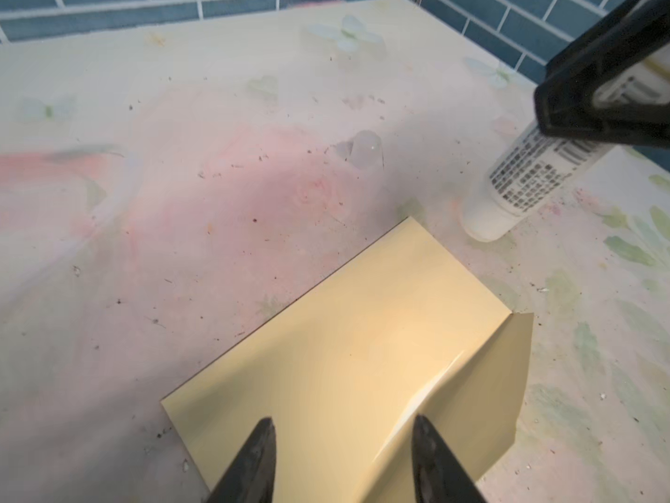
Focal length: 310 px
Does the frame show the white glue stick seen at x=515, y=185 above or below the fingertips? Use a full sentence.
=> In the frame, the white glue stick seen at x=515, y=185 is above the fingertips.
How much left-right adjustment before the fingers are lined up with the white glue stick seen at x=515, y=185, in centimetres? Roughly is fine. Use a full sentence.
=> The left-right offset of the white glue stick seen at x=515, y=185 with respect to the end effector is 7 centimetres to the right.
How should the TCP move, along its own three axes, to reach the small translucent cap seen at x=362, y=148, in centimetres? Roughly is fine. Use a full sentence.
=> The fingertips will meet the small translucent cap seen at x=362, y=148 after a gripper-frame move of 3 centimetres to the right, 3 centimetres up and 27 centimetres forward.
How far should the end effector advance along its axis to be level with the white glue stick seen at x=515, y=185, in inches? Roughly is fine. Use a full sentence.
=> The white glue stick seen at x=515, y=185 lies ahead of the gripper tips, along the gripper axis, by 2 inches.
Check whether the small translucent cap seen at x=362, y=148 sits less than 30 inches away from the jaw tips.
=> Yes
